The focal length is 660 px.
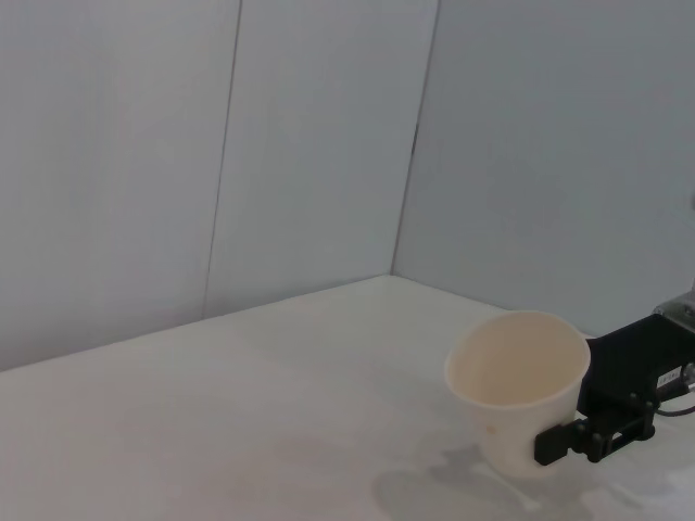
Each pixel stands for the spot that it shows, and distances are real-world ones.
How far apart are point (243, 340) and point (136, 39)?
0.265 meters

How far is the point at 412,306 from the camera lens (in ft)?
2.679

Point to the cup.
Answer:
[520, 389]

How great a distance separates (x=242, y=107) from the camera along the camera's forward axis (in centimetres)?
60.2

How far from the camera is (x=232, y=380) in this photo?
1.679ft

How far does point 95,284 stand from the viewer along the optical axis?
521 mm

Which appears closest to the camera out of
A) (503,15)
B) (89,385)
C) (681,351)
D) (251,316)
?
(681,351)

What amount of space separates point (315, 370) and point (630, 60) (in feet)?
1.668

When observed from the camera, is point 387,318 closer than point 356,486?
No

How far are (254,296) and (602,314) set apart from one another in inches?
16.74

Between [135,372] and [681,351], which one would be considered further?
[135,372]

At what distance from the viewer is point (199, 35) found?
0.539 meters

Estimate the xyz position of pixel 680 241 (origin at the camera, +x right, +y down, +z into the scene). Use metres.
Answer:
(0.384, -0.025, 0.754)

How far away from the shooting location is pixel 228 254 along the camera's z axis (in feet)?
2.103

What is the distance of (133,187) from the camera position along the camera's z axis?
0.525m

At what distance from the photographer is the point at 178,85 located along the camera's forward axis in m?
0.534

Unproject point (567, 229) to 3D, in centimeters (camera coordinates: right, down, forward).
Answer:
(27.7, -4.1, 81.1)

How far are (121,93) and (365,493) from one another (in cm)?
33.1
